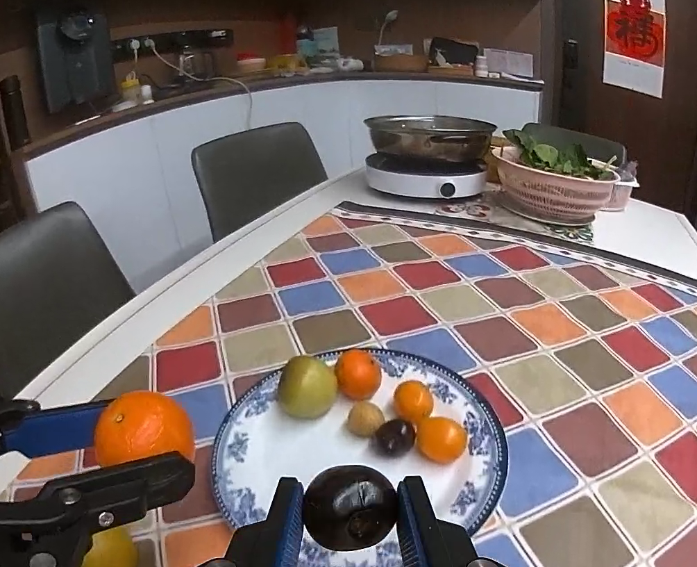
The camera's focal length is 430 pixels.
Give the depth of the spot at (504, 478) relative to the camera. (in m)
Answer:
approximately 0.251 m
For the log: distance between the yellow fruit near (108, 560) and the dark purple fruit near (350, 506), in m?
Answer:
approximately 0.197 m
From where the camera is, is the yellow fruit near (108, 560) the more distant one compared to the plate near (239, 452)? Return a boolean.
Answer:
false
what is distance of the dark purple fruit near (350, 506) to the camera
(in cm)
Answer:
approximately 10.0 cm
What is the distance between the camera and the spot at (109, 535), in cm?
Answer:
approximately 19.6 cm
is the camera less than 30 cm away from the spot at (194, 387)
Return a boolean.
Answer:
false
